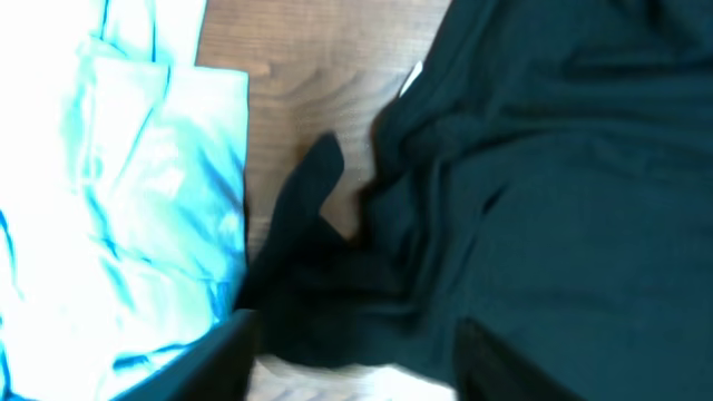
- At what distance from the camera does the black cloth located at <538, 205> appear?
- 28.8 centimetres
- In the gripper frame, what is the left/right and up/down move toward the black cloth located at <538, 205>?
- right: 14.4 centimetres, down: 5.7 centimetres
